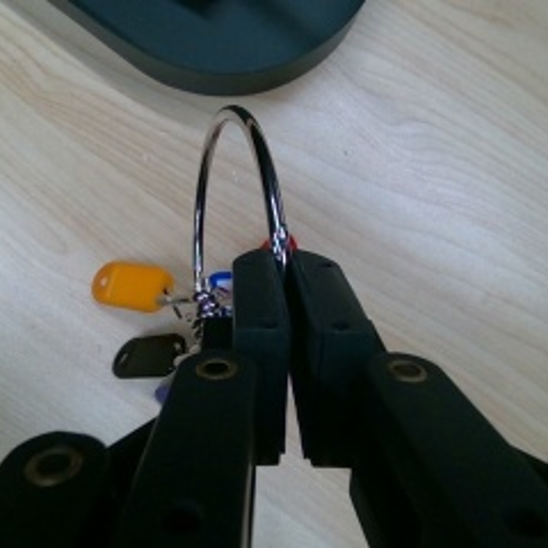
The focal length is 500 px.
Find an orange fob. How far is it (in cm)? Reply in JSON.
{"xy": [129, 284], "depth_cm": 23.5}
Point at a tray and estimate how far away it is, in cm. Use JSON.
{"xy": [238, 46], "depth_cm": 24.8}
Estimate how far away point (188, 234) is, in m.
0.251
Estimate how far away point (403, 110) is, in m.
0.255
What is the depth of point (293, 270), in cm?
11.0
